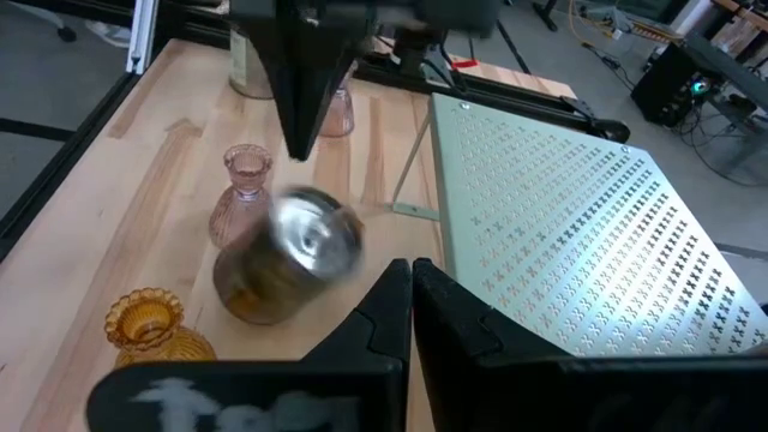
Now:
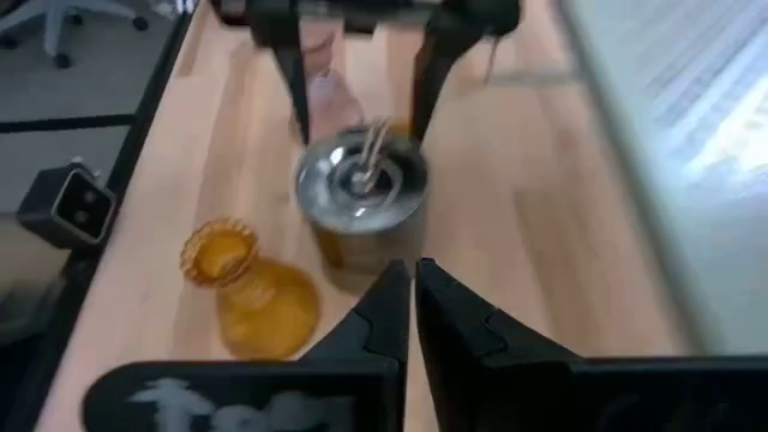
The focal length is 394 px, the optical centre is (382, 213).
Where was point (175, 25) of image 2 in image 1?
[120, 83]
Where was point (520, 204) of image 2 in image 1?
hidden
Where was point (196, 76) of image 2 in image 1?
[127, 140]
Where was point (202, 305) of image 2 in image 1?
[72, 386]
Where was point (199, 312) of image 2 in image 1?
[66, 394]
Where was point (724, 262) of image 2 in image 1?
hidden
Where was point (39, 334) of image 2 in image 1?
out of view
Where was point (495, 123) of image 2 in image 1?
[393, 246]
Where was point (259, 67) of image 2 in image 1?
[193, 151]
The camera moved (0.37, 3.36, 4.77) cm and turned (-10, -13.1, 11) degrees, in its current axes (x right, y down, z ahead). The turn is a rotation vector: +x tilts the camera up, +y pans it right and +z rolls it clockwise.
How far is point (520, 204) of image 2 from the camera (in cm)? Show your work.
In image 1: hidden, so can't triangulate
Depth by eye ≈ 30.5 cm
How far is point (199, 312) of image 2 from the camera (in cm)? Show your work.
In image 1: (66, 394)
Lens distortion: small
Without the rotation = (66, 394) rotated by (10, 13.1, -11) degrees = (232, 338)
Disparity in x = 232 - 199 = 33 px
Pixels from centre = 232 - 382 = -150 px
Depth = (focal length * move right - pixels from centre * move ahead) / disparity = (394 * 0.37 - (-150) * 4.77) / 33 = (145.78 - (-715.5)) / 33 = 861.28 / 33 = 26.1 cm
